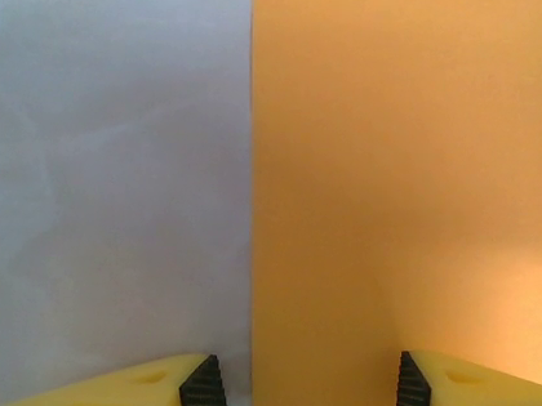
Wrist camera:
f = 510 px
distance camera to pixel x=209, y=340 ... 9 centimetres
distance camera to pixel x=540, y=128 ... 10 centimetres
distance camera to pixel x=187, y=222 ... 9 centimetres
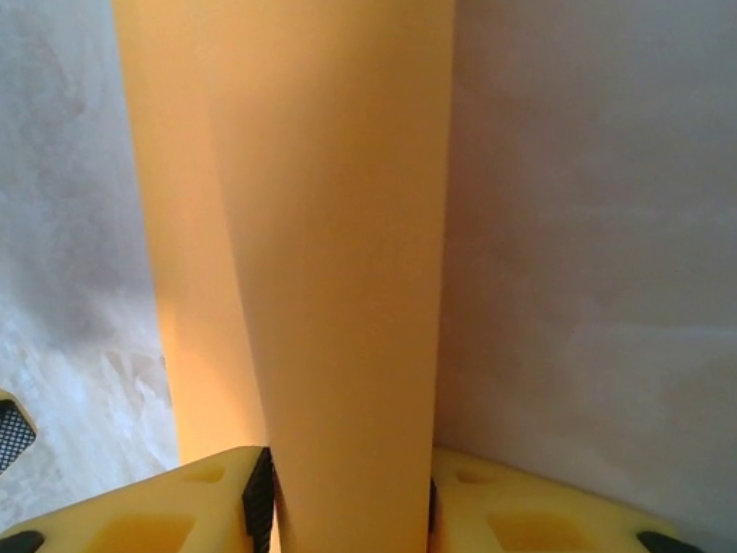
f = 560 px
distance camera to pixel x=167, y=164 ... 11 centimetres
distance camera to pixel x=419, y=391 ... 7 centimetres
distance camera to pixel x=34, y=509 ... 32 centimetres
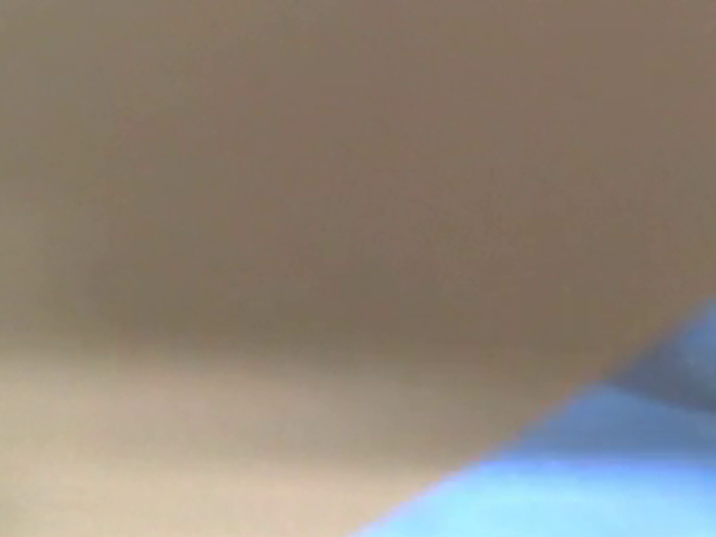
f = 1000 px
distance camera to pixel x=292, y=170 ... 8 centimetres
distance camera to pixel x=456, y=246 ... 8 centimetres
distance camera to pixel x=388, y=84 ... 8 centimetres
